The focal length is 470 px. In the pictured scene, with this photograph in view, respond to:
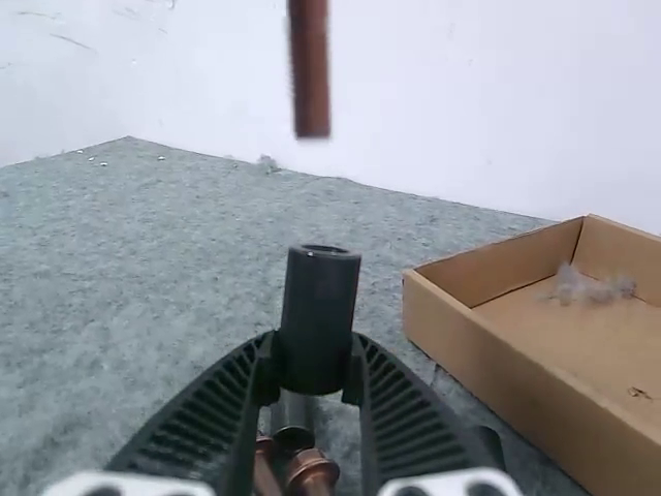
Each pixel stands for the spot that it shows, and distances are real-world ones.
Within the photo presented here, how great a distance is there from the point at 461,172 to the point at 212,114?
1.135 feet

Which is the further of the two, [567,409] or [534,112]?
[534,112]

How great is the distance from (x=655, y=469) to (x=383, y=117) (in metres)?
0.412

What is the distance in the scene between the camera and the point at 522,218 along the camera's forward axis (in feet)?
1.453

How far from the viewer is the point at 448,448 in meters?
0.084

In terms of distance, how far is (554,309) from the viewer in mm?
295

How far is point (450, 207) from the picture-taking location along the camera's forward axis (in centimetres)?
46.0

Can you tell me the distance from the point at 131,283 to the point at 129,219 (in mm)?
116

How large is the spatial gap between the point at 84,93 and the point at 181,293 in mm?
587

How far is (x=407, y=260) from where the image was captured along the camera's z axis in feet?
1.227

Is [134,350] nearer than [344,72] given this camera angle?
Yes

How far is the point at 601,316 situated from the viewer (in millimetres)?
286

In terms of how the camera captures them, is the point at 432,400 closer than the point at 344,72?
Yes

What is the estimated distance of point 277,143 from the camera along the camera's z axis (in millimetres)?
596

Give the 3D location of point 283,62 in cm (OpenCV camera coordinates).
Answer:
(-4.9, -20.8, 53.7)

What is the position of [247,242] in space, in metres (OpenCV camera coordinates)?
(-0.067, -0.002, 0.396)

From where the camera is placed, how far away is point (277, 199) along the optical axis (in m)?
0.476
